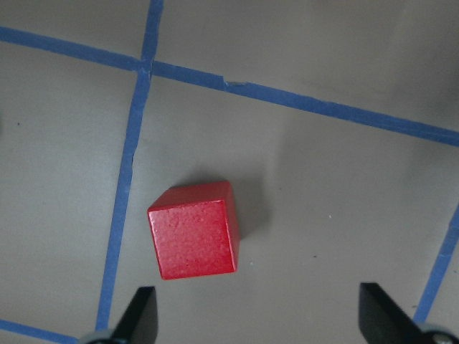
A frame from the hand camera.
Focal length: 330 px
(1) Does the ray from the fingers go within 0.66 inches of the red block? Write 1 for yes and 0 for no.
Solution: 0
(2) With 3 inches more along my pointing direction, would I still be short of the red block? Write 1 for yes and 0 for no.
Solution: 0
